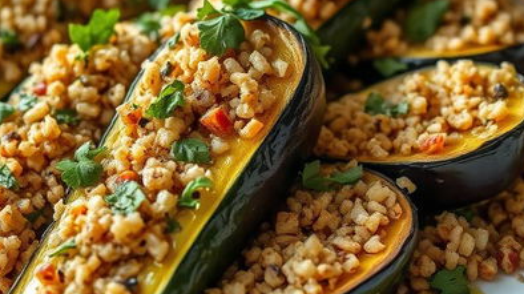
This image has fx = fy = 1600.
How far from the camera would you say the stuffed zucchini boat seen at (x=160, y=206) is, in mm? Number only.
427
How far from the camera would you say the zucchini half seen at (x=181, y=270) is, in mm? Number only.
419
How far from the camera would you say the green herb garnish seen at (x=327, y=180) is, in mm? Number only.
455
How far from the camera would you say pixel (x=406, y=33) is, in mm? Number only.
536
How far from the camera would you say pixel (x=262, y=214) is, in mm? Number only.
448
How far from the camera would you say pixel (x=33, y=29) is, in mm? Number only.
531
